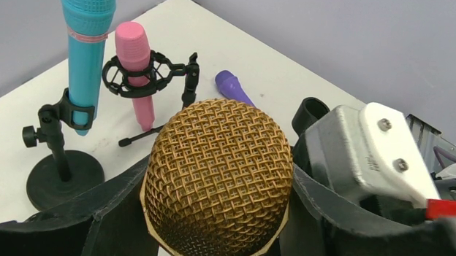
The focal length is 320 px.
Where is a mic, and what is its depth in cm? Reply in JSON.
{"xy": [218, 179], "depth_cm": 9.3}
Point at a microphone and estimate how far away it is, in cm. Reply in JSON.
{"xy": [133, 49], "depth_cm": 41.5}
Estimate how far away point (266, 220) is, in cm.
9.5
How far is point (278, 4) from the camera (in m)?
0.845
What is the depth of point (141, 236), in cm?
10.7
